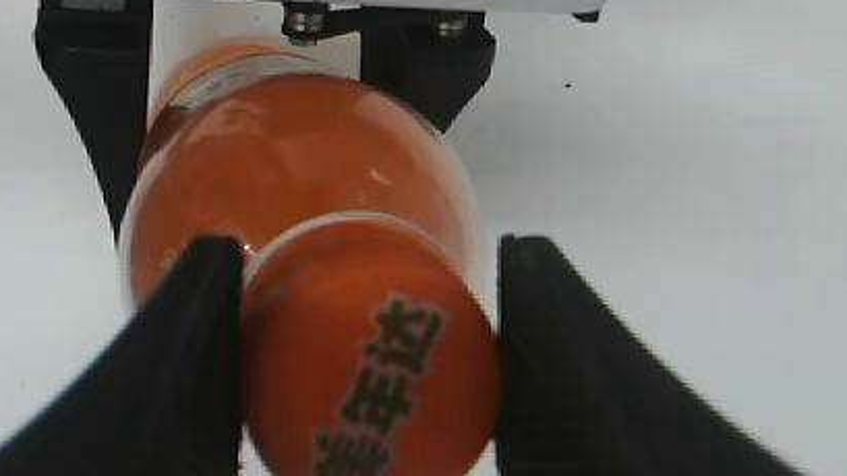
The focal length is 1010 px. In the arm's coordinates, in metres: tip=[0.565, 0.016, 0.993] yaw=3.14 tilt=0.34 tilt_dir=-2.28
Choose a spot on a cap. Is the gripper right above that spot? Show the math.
Cap: at (373, 383)
Spot straight below the gripper: (374, 321)
Error right in the picture ≈ -0.002 m
Error up in the picture ≈ -0.003 m
Picture right, in the arm's axes = (cos(yaw), sin(yaw)) = (cos(3.14), sin(3.14)) = (-1.000, 0.002)
Picture up, in the arm's axes = (-sin(yaw), cos(yaw)) = (-0.002, -1.000)
Move = error right * picture right + error up * picture up = -0.002 * (-1.000, 0.002) + (-0.003) * (-0.002, -1.000) = (0.002, 0.003) m
Goal = tip + move = (0.565, 0.016) + (0.002, 0.003) = (0.567, 0.019) m
Distance to move = sqrt(0.002^2 + 0.003^2) = 0.004 m
Lined up (within 0.02 m)? 0.004 < 0.02, so yes
